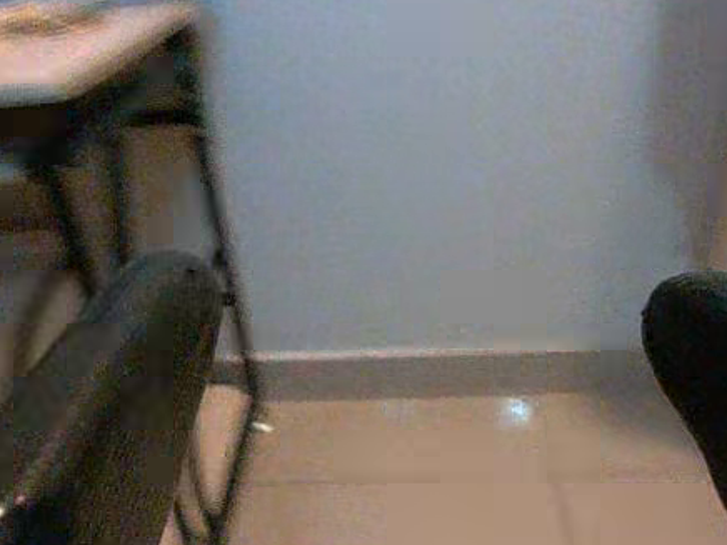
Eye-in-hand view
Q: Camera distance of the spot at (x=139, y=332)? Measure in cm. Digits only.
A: 7.6
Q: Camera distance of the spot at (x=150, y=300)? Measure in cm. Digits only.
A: 8.3
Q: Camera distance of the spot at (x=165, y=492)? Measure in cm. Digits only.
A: 8.2
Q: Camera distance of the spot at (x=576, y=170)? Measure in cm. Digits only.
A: 92.9
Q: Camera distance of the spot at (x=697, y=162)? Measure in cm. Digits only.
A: 90.9
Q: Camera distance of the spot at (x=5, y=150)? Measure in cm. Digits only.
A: 54.0
